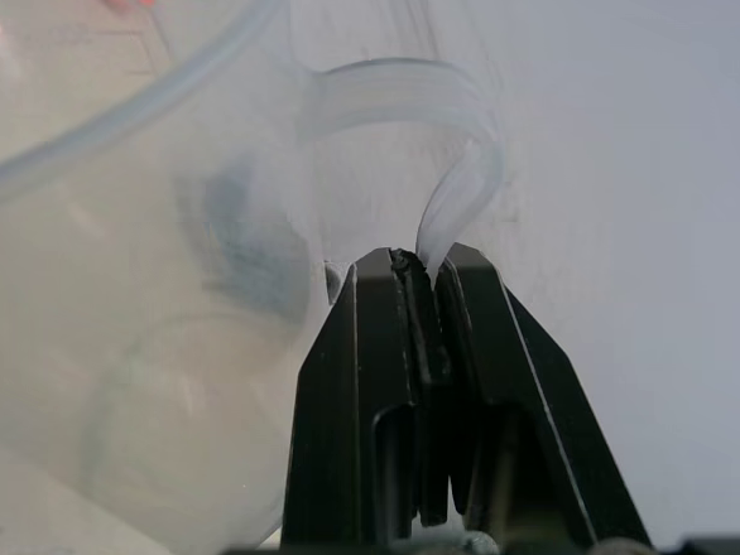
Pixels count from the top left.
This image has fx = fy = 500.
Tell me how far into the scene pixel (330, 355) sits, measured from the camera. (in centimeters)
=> 6.1 centimeters or so.
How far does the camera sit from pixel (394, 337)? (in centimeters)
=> Close to 6.2 centimeters.
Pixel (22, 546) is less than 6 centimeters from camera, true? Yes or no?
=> No
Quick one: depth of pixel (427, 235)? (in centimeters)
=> 7.8 centimeters.
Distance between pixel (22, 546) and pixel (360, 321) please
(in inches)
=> 4.5 inches
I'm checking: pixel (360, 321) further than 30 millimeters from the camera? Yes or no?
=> Yes
